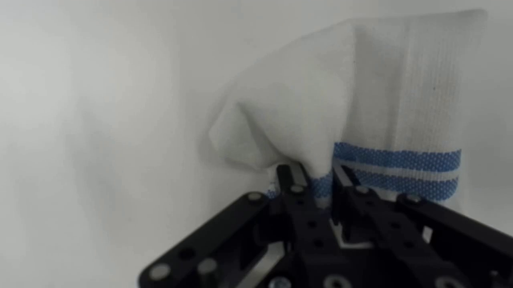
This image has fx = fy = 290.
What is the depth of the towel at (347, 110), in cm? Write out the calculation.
Real size ≈ 11.8 cm
Edge pixels: (218, 116), (458, 105)
Size in pixels = √((458 − 218)² + (116 − 105)²) = 240 px
Depth = focal length × real size ÷ size in pixels = 290 × 11.8 ÷ 240 = 14.3 cm
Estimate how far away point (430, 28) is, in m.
0.136
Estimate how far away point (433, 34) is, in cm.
13.5
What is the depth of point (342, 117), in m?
0.152
